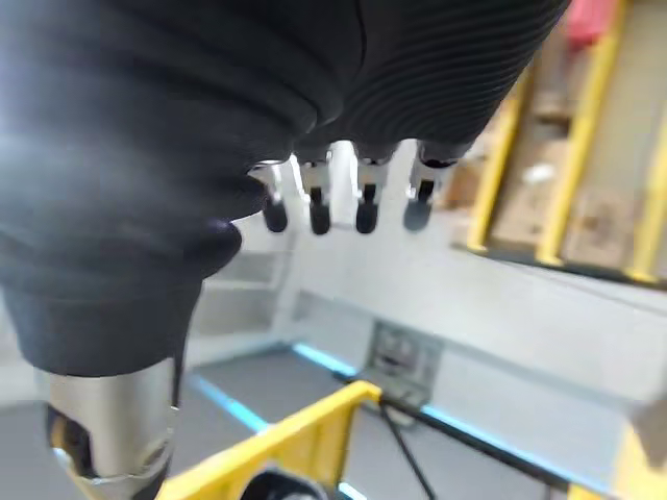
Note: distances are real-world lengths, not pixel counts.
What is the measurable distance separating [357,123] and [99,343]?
0.255 feet

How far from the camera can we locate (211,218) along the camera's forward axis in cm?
6.2

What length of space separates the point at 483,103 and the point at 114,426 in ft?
0.381

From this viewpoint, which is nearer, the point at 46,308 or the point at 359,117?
the point at 46,308

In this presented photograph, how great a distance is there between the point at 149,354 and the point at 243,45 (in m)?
0.063

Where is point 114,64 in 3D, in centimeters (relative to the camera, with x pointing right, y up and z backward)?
(-2.8, 2.6, -4.1)

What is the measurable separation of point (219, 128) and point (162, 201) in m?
0.016

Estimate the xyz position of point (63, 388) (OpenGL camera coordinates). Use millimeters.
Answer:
(-55, -26, -65)

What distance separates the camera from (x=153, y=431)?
7.9 cm

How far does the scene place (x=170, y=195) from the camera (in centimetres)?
5.4

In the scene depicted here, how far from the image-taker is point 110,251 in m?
0.054

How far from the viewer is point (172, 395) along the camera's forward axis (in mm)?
81

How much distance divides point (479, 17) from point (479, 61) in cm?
1.0

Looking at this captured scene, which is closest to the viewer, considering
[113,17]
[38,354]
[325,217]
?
[113,17]

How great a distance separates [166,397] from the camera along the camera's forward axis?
0.079 m

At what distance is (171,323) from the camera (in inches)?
2.75

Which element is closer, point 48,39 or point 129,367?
point 48,39

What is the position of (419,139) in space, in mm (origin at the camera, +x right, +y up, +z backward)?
(28, 36, -92)

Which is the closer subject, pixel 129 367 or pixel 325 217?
pixel 129 367

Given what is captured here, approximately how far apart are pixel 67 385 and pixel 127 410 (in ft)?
0.045

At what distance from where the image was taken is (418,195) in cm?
14.6

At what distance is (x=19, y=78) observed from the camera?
0.040 meters

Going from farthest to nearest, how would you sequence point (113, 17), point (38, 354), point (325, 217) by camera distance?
point (325, 217) > point (38, 354) > point (113, 17)
